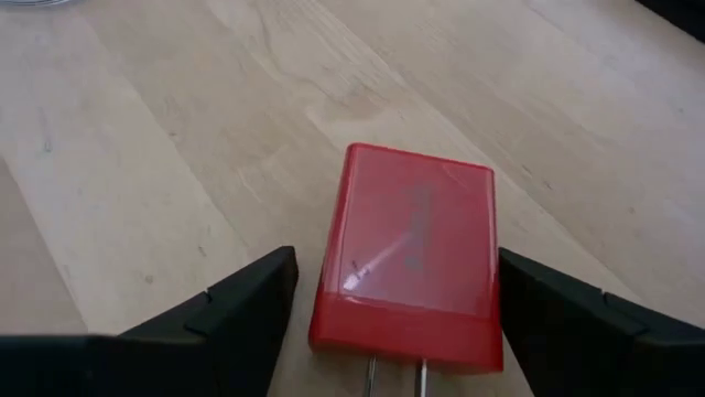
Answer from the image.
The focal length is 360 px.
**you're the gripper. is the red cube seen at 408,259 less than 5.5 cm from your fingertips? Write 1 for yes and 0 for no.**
1

